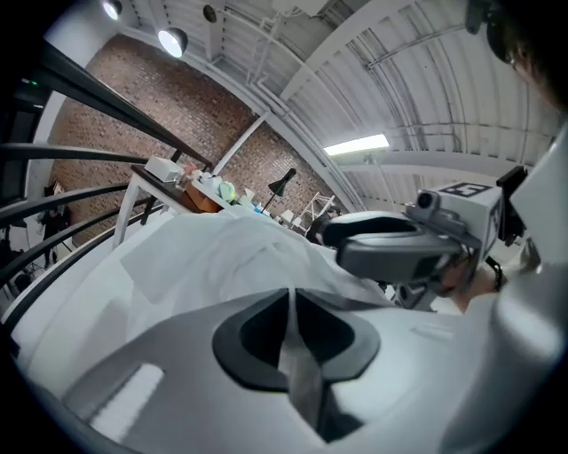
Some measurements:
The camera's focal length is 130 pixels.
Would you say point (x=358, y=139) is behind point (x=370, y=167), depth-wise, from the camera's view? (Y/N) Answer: N
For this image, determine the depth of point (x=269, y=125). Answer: 2.5 meters
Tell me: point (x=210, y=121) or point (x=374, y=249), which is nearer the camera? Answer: point (x=374, y=249)
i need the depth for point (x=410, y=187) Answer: 2.2 meters
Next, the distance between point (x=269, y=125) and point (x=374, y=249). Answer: 3.3 meters
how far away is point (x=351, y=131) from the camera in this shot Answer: 2.1 meters
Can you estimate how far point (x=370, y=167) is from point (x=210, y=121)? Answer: 3.2 meters
